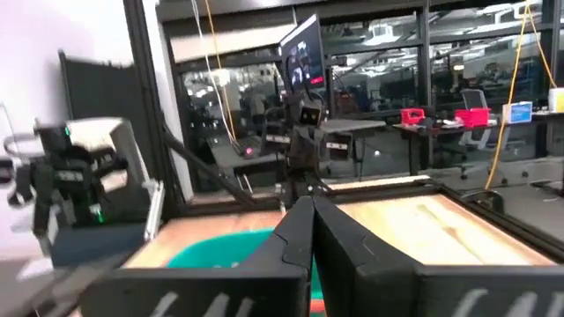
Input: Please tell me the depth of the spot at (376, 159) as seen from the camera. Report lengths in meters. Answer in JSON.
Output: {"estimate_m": 4.03}
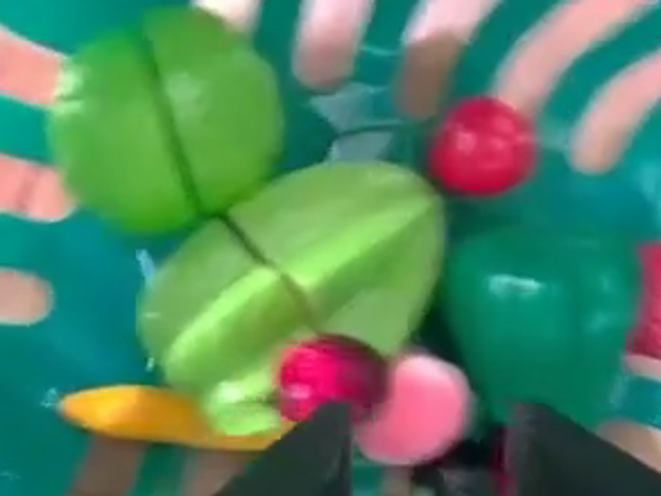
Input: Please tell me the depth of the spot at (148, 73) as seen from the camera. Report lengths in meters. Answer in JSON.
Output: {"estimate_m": 0.16}
